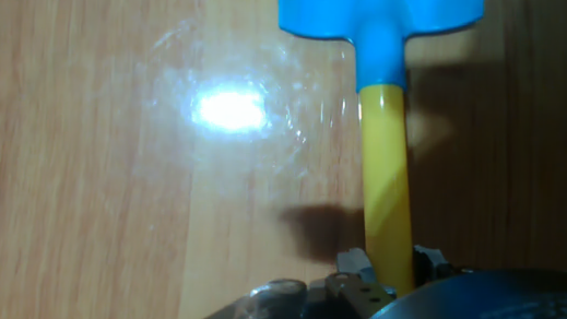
Find the distance between the spot at (473,236) and the camera.
1. 27.1 centimeters
2. 13.8 centimeters
-> 1.
What's the depth of the spot at (84,197) in this frame?
1. 9.3 centimeters
2. 28.0 centimeters
3. 16.1 centimeters
4. 5.3 centimeters
-> 2.
Q: distance between the spot at (551,121) and the spot at (200,241)?
1. 20.3 centimeters
2. 9.9 centimeters
-> 1.
If I'm looking through this camera, how far away is the spot at (236,9)?
1. 50.8 centimeters
2. 26.5 centimeters
-> 2.
At what distance from the camera does the spot at (233,46) appear?
1. 26.7 centimeters
2. 13.9 centimeters
-> 1.
How far is the spot at (200,241) from me, looking through this camera?
1. 28.0 centimeters
2. 50.6 centimeters
-> 1.
Distance of the spot at (551,121) from the lens?
1. 49.4 centimeters
2. 26.2 centimeters
-> 2.
